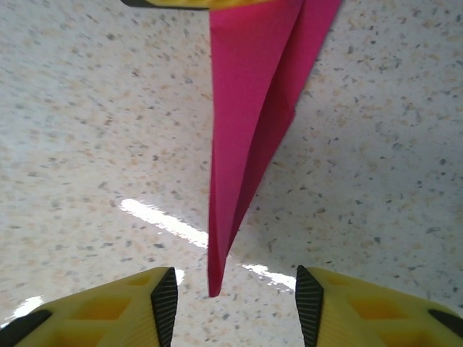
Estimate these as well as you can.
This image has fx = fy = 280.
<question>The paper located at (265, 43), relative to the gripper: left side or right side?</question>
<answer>Right.</answer>
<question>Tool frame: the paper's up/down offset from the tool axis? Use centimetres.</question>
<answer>Up: 7.0 centimetres.</answer>
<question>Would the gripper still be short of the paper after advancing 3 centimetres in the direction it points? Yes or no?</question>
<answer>Yes.</answer>
